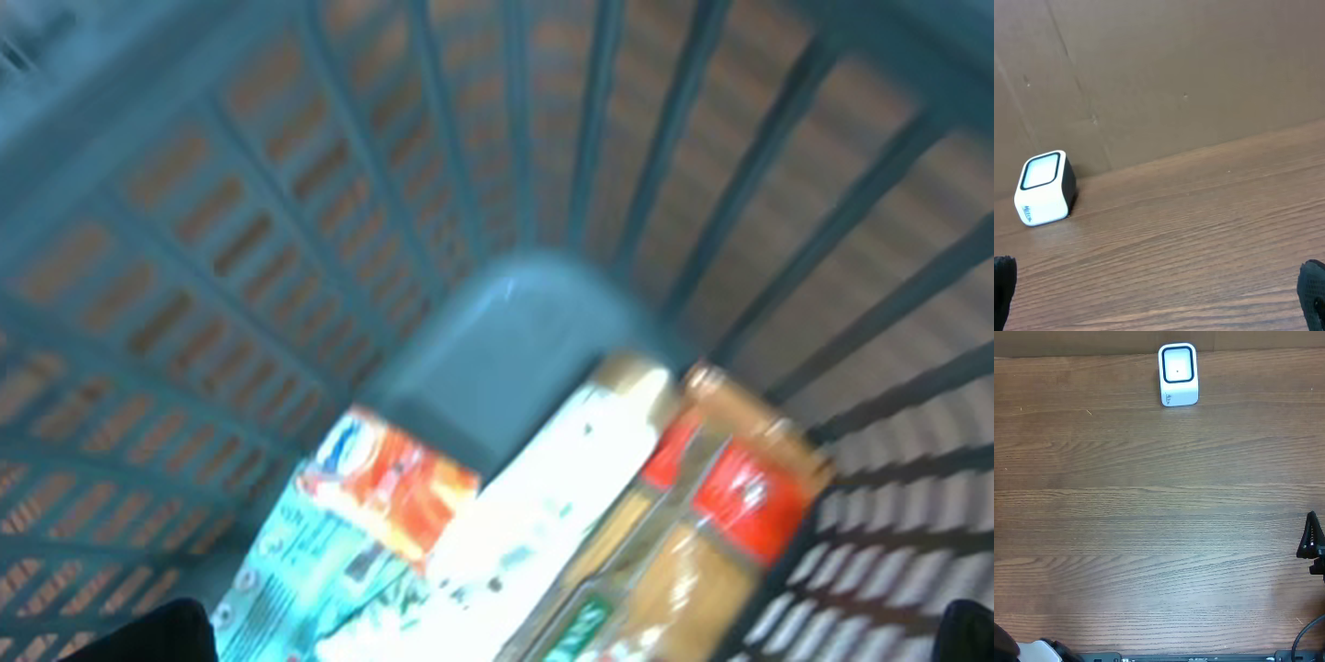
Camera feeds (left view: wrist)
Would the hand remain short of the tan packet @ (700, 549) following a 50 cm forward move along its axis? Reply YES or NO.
NO.

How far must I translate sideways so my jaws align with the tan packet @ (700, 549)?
6.7 cm right.

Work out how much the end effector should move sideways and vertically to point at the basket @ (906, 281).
11.6 cm right, 0.2 cm up.

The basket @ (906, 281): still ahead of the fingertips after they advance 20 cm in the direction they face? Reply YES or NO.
NO.

